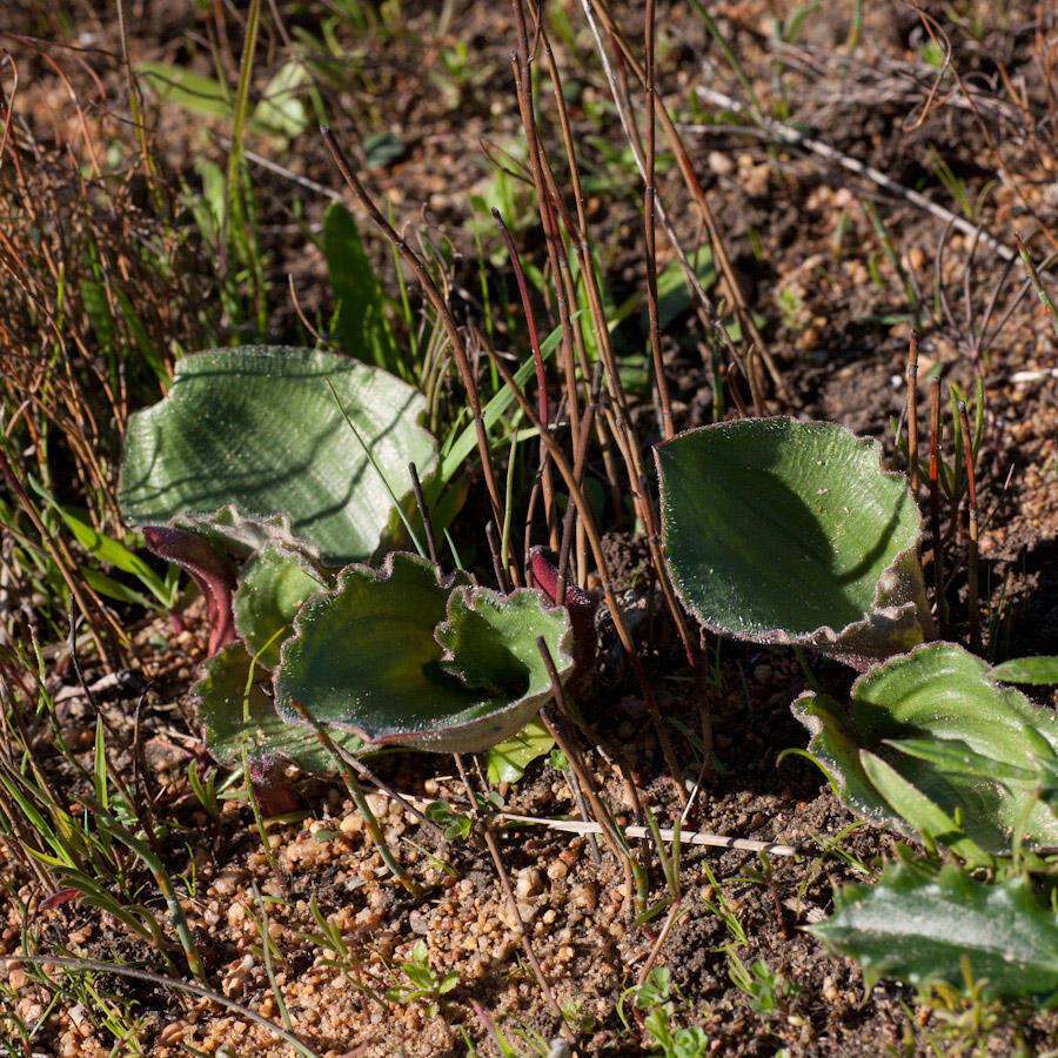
Q: Tell me the width of the eriospermum plant located at (794, 537) in the real world.
A) 0.023 metres
B) 0.046 metres
C) 0.095 metres
A: B
Q: Tell me the width of the small green seedling located at (422, 982) in the real world.
A: 0.014 metres
Q: Determine the length of the reddish leaf stalk located at (973, 530).
A) 0.092 metres
B) 0.051 metres
A: B
Q: What size is the eriospermum plant located at (794, 537) along its longest edge?
A) 0.091 metres
B) 0.065 metres
A: B
